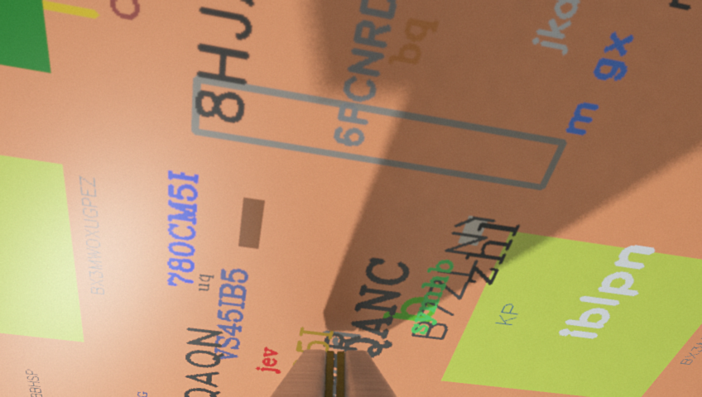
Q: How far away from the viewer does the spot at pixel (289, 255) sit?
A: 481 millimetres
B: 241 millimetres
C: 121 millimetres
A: C: 121 millimetres
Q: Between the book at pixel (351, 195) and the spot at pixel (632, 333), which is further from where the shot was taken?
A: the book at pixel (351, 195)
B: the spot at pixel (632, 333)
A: B: the spot at pixel (632, 333)
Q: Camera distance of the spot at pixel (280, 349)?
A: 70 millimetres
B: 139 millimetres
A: B: 139 millimetres
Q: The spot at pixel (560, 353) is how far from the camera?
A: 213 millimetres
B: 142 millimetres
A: B: 142 millimetres
